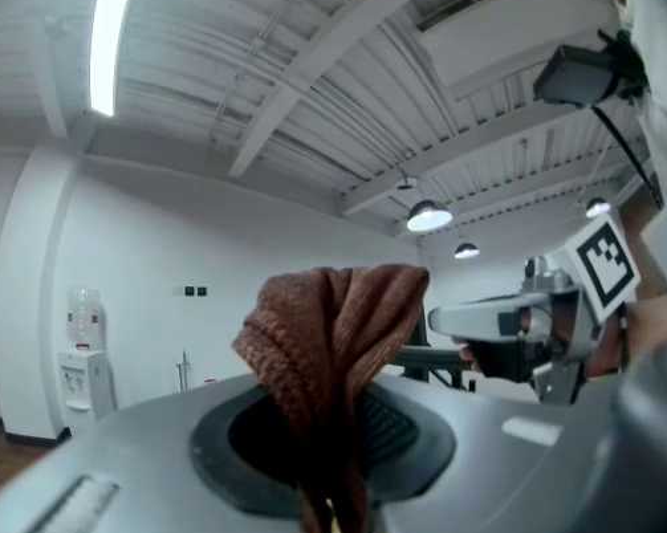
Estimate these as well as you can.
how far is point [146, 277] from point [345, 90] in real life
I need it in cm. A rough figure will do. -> 215 centimeters
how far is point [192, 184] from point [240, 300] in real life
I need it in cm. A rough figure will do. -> 119 centimeters
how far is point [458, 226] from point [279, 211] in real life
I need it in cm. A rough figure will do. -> 372 centimeters
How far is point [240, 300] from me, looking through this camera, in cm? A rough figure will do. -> 173 centimeters
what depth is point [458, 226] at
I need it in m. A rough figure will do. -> 3.94 meters
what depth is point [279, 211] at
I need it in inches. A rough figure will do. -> 85 inches
